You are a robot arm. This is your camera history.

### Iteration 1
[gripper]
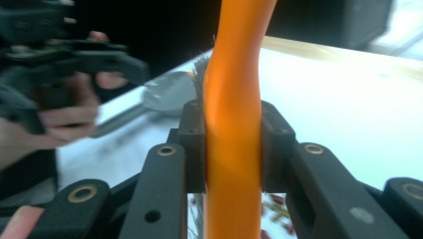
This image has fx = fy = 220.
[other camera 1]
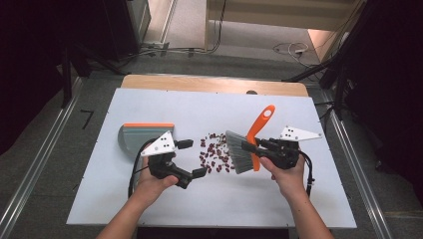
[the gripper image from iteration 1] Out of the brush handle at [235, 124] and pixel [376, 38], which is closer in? That would be the brush handle at [235, 124].

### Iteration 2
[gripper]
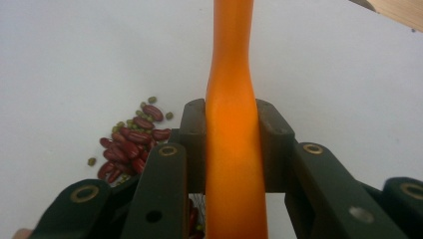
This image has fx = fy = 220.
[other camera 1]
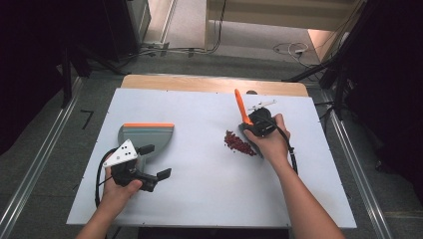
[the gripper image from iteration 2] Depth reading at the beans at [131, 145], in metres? The beans at [131, 145] sits about 0.149 metres away.
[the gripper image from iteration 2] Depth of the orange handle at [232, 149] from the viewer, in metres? Its depth is about 0.079 metres.
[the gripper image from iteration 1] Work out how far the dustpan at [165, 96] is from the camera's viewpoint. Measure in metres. 0.452 metres or so.
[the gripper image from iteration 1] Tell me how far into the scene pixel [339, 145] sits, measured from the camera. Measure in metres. Approximately 0.256 metres.
